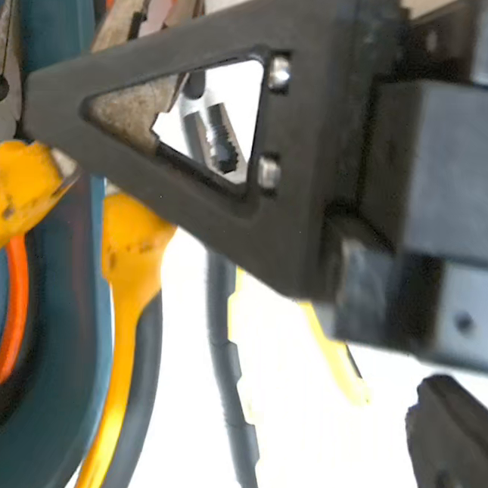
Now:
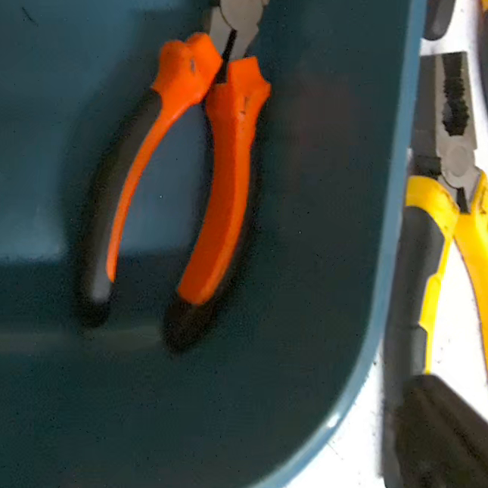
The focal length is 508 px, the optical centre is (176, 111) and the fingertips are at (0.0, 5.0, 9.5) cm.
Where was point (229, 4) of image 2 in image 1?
out of view
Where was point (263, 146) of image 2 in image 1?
[42, 237]
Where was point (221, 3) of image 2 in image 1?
out of view
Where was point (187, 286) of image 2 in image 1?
out of view
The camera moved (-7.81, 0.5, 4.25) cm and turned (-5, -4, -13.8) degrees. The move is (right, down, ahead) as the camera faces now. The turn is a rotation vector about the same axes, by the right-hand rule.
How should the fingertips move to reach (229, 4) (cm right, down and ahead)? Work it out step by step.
Same point in image 1: out of view, so can't triangulate
Estimated depth ≈ 16.6 cm
Right of the camera ≈ 1.7 cm
Down from the camera ≈ -3.3 cm
Offset = (right, down, depth) − fingertips = (1.7, -3.3, 16.6) − (0.0, 5.0, 9.5) = (1.7, -8.3, 7.1) cm
Would the fingertips close on that exact spot? no
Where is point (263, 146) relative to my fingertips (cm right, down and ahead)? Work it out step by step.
Same point in image 1: (42, 237)
Lens distortion: small
With the camera's turn undone = (42, 237) rotated by (5, 4, 13.8) degrees = (61, 159)
Disparity in x = 61 − 263 = -202 px
Pixels from centre = 61 − 176 = -115 px
Depth = (focal length × move right − pixels from centre × move ahead) ÷ disparity = (508 × (-7.81) − (-115) × 4.25) ÷ (-202) = (-3967.48 − (-488.75)) ÷ (-202) = -3478.73 ÷ (-202) = 17.2 cm
Right of the camera = (x − centre x) × depth ÷ focal length = (263 − 176) × 17.2 ÷ 508 = 2.9 cm
Down from the camera = (y − centre y) × depth ÷ focal length = (146 − 111) × 17.2 ÷ 508 = 1.2 cm
Offset = (right, down, depth) − fingertips = (2.9, 1.2, 17.2) − (0.0, 5.0, 9.5) = (2.9, -3.8, 7.7) cm
Would the fingertips close on that exact spot? no
